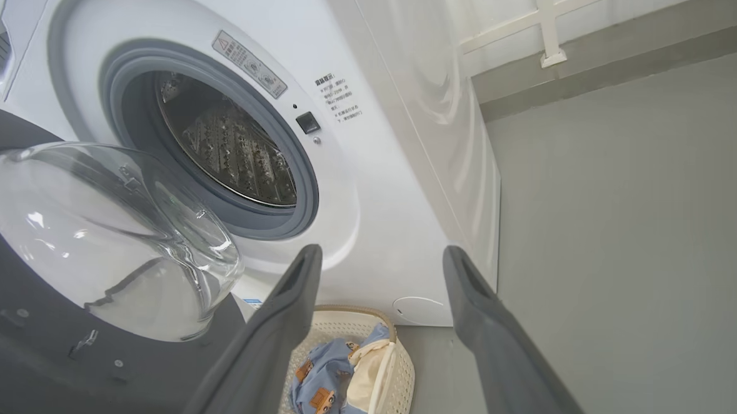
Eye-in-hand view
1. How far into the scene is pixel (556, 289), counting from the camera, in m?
0.522 m.
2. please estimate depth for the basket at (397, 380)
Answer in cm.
Estimated at 45.5 cm.
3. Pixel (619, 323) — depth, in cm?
Looks like 43.9 cm.
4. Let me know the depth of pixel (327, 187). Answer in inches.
It's 15.8 in away.
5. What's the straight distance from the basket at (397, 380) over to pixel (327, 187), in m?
0.307 m
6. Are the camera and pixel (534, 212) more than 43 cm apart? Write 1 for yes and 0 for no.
1
